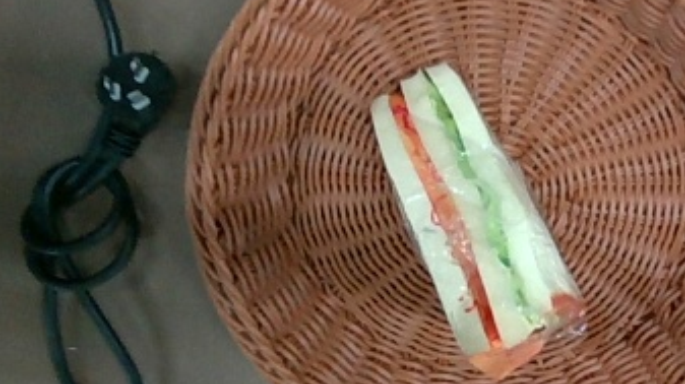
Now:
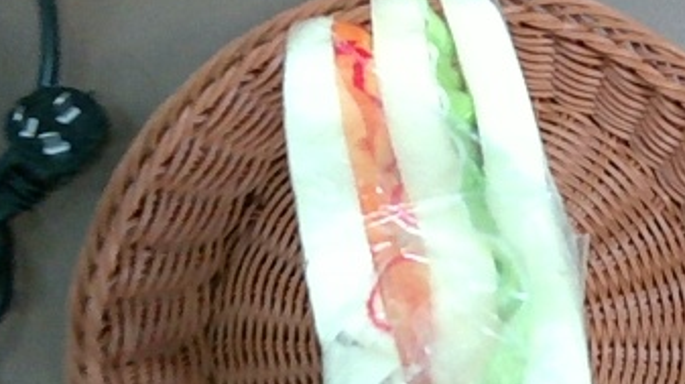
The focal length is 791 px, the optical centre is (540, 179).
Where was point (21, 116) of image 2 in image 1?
[108, 84]
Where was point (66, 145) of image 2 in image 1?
[147, 99]
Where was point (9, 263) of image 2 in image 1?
[129, 200]
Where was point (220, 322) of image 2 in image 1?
[302, 211]
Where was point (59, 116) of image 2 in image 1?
[136, 77]
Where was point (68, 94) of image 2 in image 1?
[137, 58]
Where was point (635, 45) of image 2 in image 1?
out of view
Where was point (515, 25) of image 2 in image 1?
out of view
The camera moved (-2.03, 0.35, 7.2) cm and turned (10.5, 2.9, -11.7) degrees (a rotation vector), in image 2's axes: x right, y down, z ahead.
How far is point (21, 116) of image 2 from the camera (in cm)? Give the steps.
Same point in image 1: (108, 84)
Lens distortion: small
Corrected for the turn = (108, 84) rotated by (-10.5, -2.9, 11.7) degrees = (76, 137)
Shift in x = 76 - 21 = 55 px
Pixels from centre = 76 - 540 = -464 px
Depth = (focal length * move right - pixels from centre * move ahead) / shift = (791 * (-2.03) - (-464) * 7.2) / 55 = (-1605.73 - (-3340.8)) / 55 = 1735.07 / 55 = 31.5 cm
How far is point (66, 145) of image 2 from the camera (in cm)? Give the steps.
Same point in image 1: (147, 99)
Lens distortion: small
Corrected for the turn = (147, 99) rotated by (-10.5, -2.9, 11.7) degrees = (111, 160)
Shift in x = 111 - 66 = 45 px
Pixels from centre = 111 - 540 = -429 px
Depth = (focal length * move right - pixels from centre * move ahead) / shift = (791 * (-2.03) - (-429) * 7.2) / 45 = (-1605.73 - (-3088.8)) / 45 = 1483.07 / 45 = 33.0 cm
